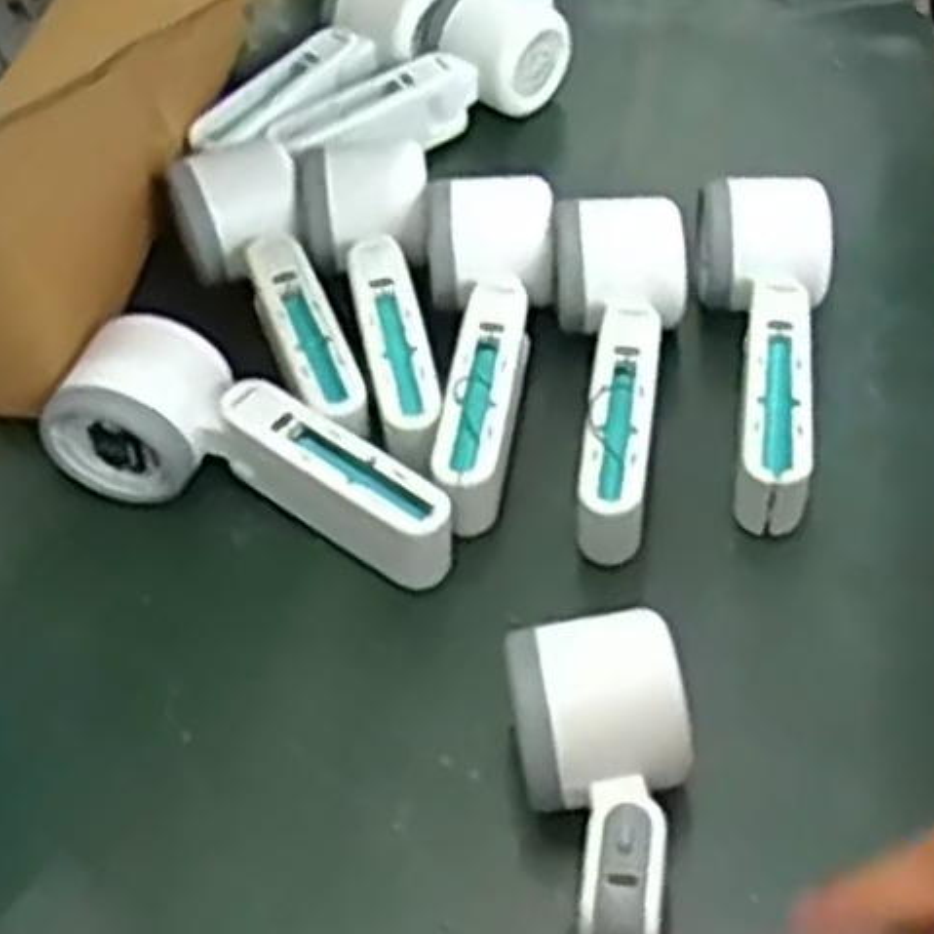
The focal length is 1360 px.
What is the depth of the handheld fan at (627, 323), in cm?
55.7
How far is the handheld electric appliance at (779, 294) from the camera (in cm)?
56.5
